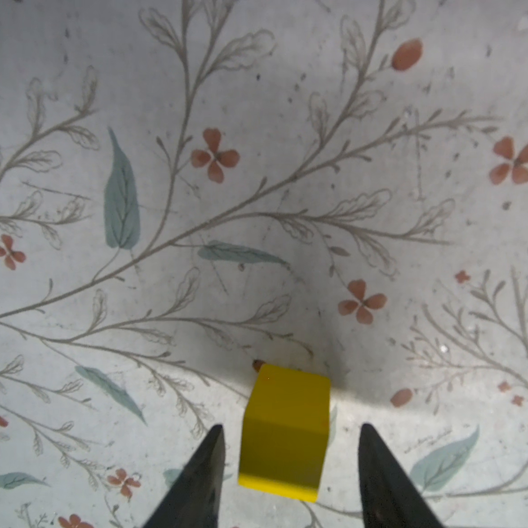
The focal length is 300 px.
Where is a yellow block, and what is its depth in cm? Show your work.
Pixel: (285, 425)
Opposite edges: (243, 424), (327, 440)
Size in pixels = sqrt((327 - 243)^2 + (440 - 424)^2) = 86 px
True size ≈ 2.4 cm
Depth = focal length * true size / size in pixels = 300 * 2.4 / 86 = 8.4 cm
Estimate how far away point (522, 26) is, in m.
0.073
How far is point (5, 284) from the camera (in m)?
0.116
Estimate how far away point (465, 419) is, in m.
0.105
